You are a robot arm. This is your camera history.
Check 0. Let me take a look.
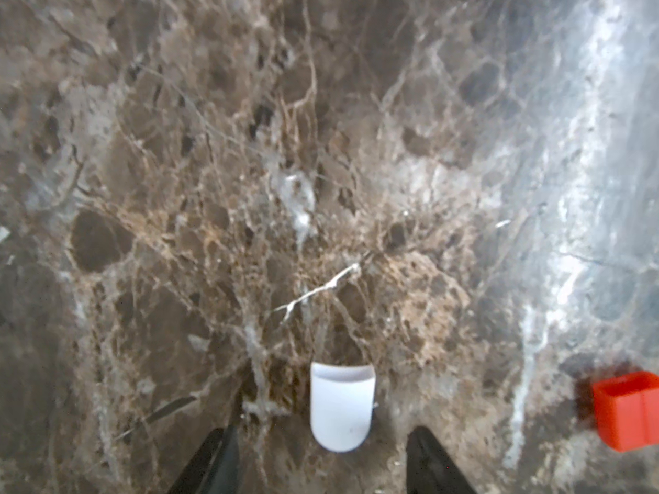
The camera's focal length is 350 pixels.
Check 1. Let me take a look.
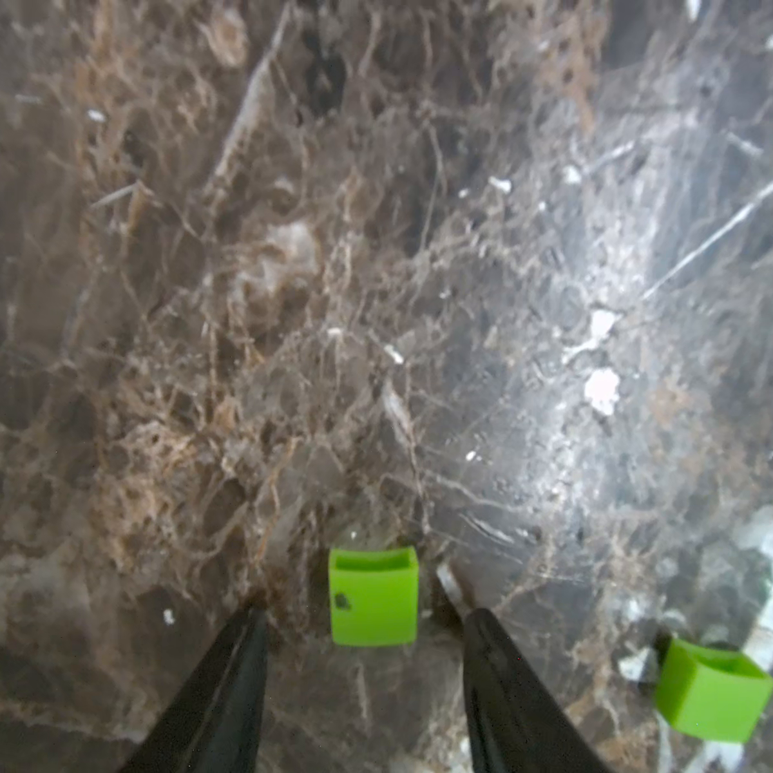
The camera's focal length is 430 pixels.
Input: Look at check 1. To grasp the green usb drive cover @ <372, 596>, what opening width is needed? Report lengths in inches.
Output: Roughly 0.7 in
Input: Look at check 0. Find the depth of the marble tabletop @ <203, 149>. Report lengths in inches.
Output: Roughly 3.6 in
